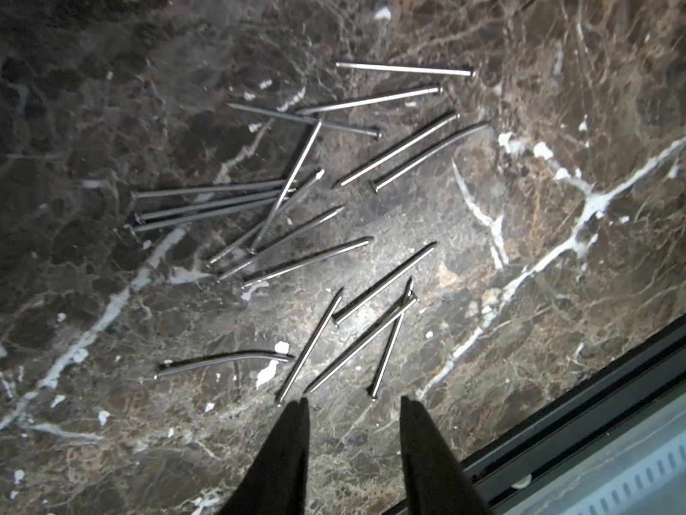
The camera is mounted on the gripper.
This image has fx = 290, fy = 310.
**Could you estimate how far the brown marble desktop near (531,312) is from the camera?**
about 18.5cm

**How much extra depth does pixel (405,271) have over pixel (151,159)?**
about 2.8cm

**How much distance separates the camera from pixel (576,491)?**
about 22.0cm

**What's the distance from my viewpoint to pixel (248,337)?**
about 16.5cm

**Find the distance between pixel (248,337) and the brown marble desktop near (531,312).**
about 17.8cm

